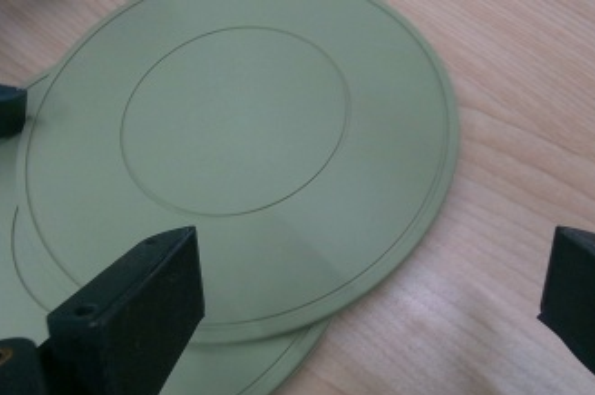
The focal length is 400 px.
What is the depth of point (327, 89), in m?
0.151
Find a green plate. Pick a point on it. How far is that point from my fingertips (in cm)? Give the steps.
Where the fingertips would meet: at (369, 240), depth ≈ 11.2 cm
Green plate: at (243, 118), depth ≈ 14.7 cm
Ahead = object depth - fingertip depth = 14.7 - 11.2 = 3.5 cm
Right of the fingertips ≈ -4.4 cm
Down from the fingertips ≈ -4.3 cm
Total distance = √(ahead² + right² + down²) = √(3.5² + (-4.4)² + (-4.3)²) = 7.1 cm
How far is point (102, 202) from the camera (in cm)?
13.6
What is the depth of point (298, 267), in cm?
12.6
